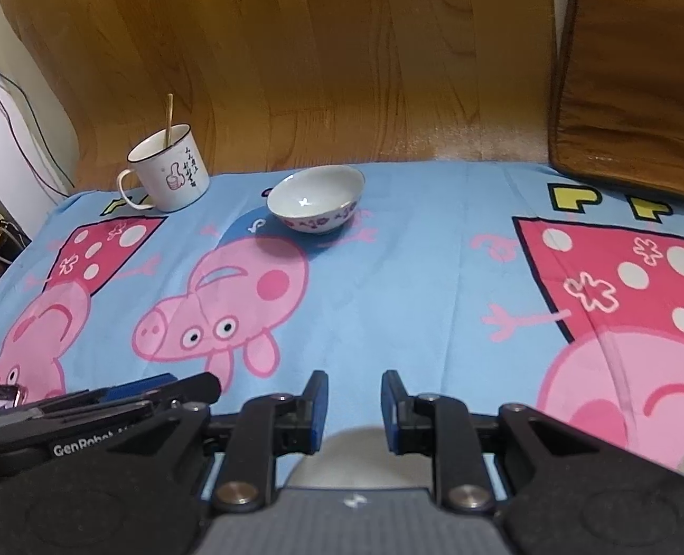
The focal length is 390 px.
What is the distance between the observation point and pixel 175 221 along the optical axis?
1.478ft

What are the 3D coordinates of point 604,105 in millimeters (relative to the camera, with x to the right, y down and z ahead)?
(295, -198, 341)

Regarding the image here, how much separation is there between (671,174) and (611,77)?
4.94 inches

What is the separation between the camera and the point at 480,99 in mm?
410

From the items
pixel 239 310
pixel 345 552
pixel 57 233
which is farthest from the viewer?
pixel 57 233

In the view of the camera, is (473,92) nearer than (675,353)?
No

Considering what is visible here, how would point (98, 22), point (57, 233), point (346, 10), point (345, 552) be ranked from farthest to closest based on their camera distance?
point (57, 233) → point (98, 22) → point (346, 10) → point (345, 552)

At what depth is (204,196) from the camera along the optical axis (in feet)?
1.573

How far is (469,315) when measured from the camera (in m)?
0.272

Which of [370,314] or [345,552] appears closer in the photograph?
[345,552]

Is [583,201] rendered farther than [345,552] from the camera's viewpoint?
Yes

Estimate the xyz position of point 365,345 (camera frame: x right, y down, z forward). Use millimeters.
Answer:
(16, 48, 275)

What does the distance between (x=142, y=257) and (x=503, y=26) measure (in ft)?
1.568

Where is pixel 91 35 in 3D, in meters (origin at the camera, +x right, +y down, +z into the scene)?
(-0.376, -0.363, 0.415)

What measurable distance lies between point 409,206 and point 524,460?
12.77 inches

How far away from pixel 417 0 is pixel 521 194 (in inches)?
9.25

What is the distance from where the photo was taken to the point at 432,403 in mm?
96

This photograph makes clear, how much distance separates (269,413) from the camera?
3.49 inches

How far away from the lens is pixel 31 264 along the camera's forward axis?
0.481 metres

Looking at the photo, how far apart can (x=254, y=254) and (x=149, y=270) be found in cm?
12.9

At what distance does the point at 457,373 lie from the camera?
244mm

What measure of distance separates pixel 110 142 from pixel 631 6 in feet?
2.512

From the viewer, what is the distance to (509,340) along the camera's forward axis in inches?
9.87
